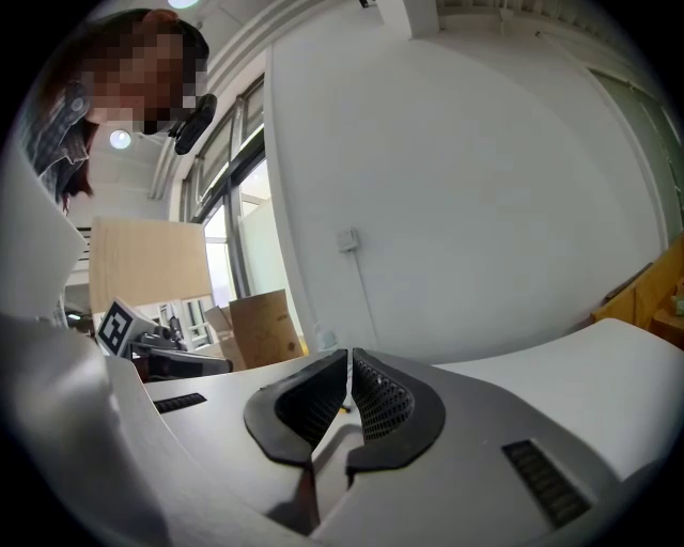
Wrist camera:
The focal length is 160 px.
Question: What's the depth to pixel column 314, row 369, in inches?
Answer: 3.1 inches

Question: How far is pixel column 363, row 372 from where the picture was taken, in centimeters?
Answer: 9.1 centimeters

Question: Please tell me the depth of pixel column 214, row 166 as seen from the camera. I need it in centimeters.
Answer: 201.4 centimeters

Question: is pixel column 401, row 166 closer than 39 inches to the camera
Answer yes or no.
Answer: yes

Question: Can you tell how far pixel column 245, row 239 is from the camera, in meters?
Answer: 1.483 meters

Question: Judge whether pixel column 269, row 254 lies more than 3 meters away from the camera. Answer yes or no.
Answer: no

